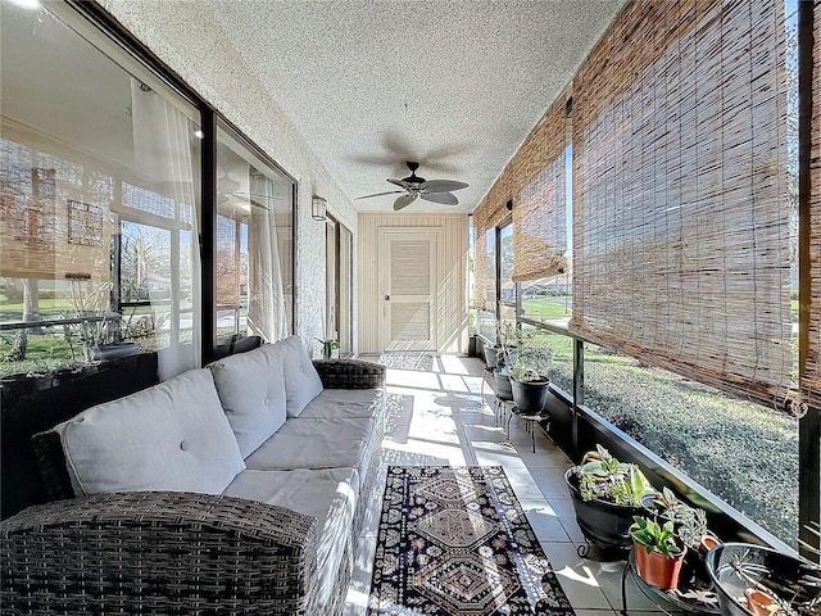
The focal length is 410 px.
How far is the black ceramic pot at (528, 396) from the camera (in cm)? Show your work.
Edges: (531, 379), (531, 415)
Physical span ≈ 27.2 cm
Apparent span = 415 − 379 = 36 px
Depth = focal length × physical span / apparent span = 410 × 27.2 / 36 = 309.8 cm
